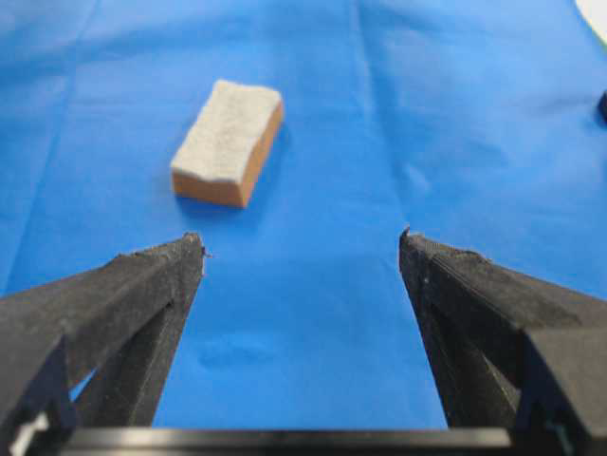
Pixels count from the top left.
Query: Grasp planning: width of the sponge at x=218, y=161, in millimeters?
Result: About 62 millimeters.
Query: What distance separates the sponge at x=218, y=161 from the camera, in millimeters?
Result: Looks like 443 millimeters.
